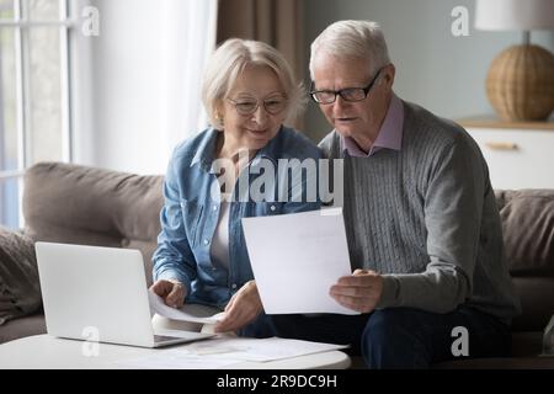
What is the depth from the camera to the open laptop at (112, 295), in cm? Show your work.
Opposite edges: (45, 320), (211, 334)
Physical size across the line of sight ≈ 33.6 cm
Size in the image = √((211 − 45)² + (334 − 320)²) = 167 px
Focal length ≈ 2230 px
Depth = focal length × physical size ÷ size in the image = 2230 × 33.6 ÷ 167 = 448.7 cm
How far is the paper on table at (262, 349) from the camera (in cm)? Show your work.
Opposite edges: (178, 352), (346, 348)
Physical size across the line of sight ≈ 32.6 cm
Size in the image = √((346 − 178)² + (352 − 348)²) = 168 px
Depth = focal length × physical size ÷ size in the image = 2230 × 32.6 ÷ 168 = 432.7 cm
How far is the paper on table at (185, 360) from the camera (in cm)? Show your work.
Opposite edges: (115, 362), (240, 362)
Physical size across the line of sight ≈ 23.3 cm
Size in the image = 240 − 115 = 125 px
Depth = focal length × physical size ÷ size in the image = 2230 × 23.3 ÷ 125 = 415.7 cm
